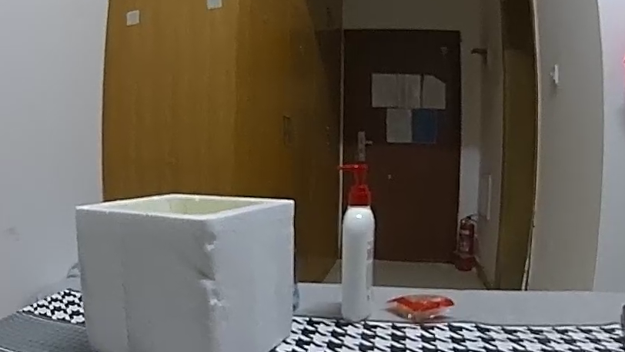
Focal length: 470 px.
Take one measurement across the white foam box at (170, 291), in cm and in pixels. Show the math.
Real size ~ 23.1 cm
Edges: (81, 291), (292, 291)
Size in the image = 292 - 81 = 211 px
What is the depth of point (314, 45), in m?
2.906
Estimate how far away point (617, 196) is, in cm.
129.8
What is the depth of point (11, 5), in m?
1.187
